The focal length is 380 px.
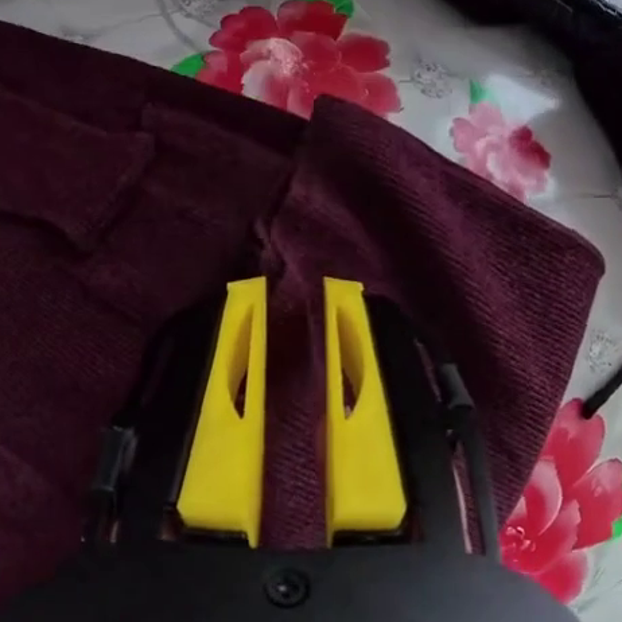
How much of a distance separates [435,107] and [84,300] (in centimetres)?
26.2

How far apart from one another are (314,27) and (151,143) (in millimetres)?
150

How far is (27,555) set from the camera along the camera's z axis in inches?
7.04

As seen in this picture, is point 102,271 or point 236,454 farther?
point 102,271

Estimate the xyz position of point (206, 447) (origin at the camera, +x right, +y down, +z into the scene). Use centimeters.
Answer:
(-2.0, 2.7, 7.0)

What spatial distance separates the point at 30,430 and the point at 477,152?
34.4 cm

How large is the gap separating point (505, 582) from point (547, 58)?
0.366 metres

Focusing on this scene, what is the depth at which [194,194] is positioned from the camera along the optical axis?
0.666ft

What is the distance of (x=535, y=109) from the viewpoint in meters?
0.240

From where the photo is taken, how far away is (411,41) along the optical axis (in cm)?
23.6

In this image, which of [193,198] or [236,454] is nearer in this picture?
[236,454]

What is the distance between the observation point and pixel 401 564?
0.049 metres

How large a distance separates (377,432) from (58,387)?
0.201 meters

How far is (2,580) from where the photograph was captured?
172 mm

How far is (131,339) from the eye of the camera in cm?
19.6

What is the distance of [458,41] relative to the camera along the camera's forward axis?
0.239m

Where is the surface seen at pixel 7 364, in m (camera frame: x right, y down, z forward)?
(-0.190, 0.037, 0.188)

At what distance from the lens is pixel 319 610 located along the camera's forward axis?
0.043 m

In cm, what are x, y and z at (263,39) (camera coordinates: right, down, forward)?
(-3.0, -19.4, 22.7)

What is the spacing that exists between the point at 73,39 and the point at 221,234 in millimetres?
224
